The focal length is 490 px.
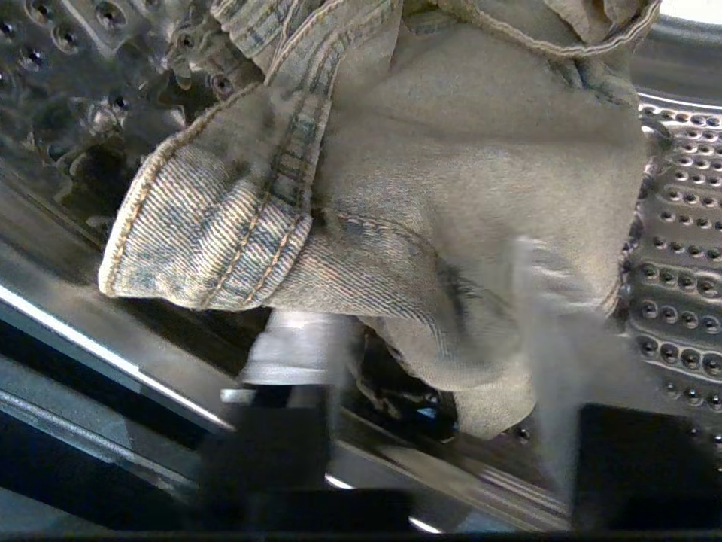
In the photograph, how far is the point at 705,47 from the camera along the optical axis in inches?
13.14

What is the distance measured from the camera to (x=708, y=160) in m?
0.322

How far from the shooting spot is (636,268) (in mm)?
285

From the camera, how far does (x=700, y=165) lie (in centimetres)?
32.3

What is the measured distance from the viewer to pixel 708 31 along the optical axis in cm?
33.0

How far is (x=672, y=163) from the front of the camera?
0.325m

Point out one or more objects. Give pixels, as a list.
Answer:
- laundry [434,189]

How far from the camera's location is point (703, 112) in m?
0.346
